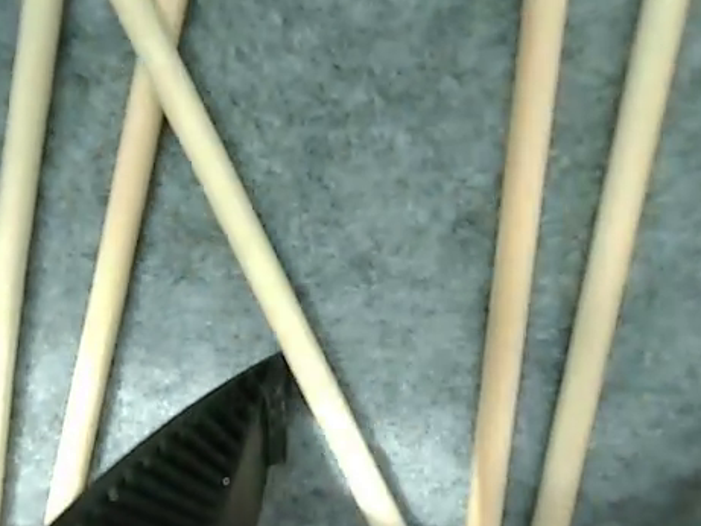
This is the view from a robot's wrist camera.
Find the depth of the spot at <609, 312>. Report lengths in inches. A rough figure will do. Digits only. 5
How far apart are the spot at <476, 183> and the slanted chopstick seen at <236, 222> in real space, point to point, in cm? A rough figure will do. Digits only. 4
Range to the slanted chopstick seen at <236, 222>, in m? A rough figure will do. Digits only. 0.13
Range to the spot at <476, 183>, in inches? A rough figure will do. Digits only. 5
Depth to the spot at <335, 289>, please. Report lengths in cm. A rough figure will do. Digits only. 13
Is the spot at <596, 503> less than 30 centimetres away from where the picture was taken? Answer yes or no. yes
